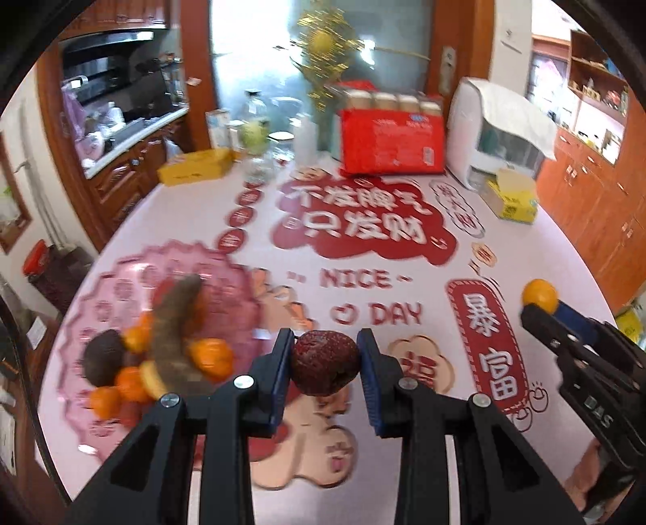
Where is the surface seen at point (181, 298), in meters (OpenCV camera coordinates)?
(-0.121, 0.021, 0.191)

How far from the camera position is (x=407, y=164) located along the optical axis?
0.524 metres

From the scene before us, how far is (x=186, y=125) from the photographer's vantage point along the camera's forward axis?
1624mm

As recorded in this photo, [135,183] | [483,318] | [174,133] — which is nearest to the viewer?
[483,318]

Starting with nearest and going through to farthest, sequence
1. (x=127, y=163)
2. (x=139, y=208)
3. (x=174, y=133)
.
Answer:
(x=139, y=208) → (x=127, y=163) → (x=174, y=133)

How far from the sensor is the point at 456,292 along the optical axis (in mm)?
319

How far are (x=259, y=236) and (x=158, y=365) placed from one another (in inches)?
10.84

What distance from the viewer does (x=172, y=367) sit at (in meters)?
0.151

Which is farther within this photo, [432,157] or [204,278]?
[432,157]

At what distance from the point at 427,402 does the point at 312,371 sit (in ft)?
0.156

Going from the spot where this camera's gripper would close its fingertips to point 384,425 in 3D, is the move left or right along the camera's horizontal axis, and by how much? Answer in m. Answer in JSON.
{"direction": "right", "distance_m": 0.019}

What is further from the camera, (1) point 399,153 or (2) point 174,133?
(2) point 174,133

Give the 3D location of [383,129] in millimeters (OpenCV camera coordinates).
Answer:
(136, -318, 466)

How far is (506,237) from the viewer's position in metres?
0.415

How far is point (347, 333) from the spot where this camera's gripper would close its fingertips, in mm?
155

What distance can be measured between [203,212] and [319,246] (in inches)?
10.03

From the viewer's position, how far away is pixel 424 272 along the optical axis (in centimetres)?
34.5

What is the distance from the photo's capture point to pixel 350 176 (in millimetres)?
540

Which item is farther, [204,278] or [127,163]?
[127,163]

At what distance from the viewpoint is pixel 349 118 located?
45.2cm

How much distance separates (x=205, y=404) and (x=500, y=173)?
0.676m

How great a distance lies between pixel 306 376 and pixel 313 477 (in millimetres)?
164

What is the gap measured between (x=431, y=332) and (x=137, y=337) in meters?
0.354

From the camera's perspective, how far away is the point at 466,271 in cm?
34.8

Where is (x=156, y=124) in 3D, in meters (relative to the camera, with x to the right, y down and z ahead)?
(-1.181, -1.066, 1.234)

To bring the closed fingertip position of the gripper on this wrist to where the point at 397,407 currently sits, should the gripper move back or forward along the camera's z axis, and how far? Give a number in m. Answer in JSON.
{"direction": "back", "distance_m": 0.062}

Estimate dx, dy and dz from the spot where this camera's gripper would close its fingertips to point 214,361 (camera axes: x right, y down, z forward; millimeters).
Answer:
(-87, 36, 50)
